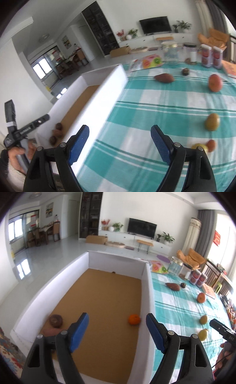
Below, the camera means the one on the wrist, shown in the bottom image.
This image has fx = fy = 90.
[INFO] grip width for the orange at column 134, row 319: 38 mm
[INFO] the orange at column 134, row 319 depth (from camera): 256 mm
[INFO] point-to-point distance the dark round fruit at column 56, row 321–the orange at column 134, row 319: 230 mm
[INFO] the dark round fruit at column 56, row 321 observed depth: 208 mm
